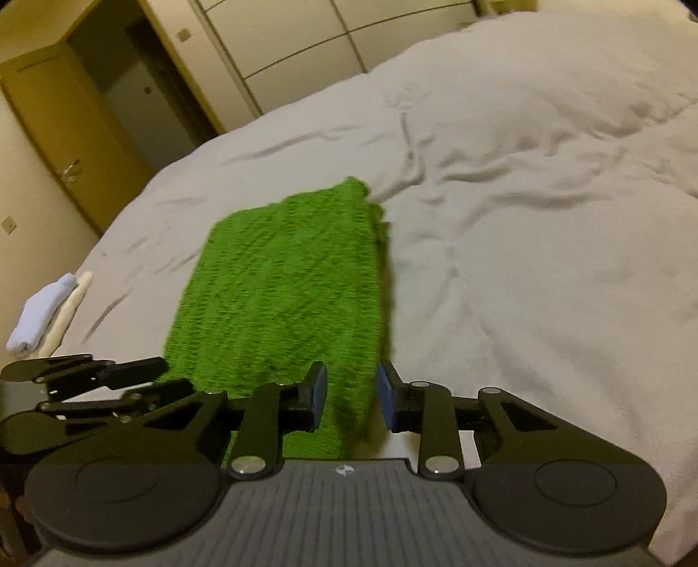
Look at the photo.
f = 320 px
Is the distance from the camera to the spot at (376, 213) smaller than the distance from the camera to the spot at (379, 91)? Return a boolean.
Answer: true
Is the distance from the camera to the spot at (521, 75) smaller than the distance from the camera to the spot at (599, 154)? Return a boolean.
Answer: false
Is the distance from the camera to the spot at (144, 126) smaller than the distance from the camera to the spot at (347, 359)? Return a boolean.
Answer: false
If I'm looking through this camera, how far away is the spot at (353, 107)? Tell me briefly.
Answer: Around 71.3cm.
